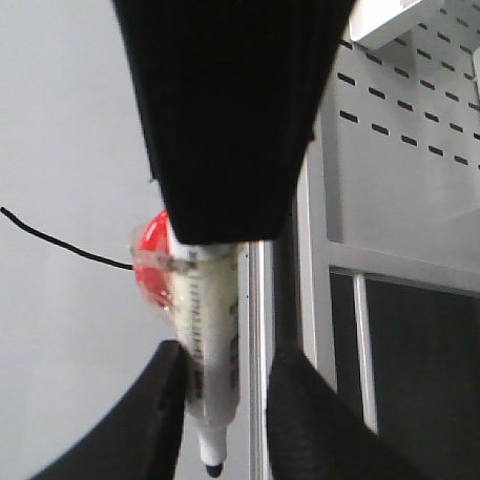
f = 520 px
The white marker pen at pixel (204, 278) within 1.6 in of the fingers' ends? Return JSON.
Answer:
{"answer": true}
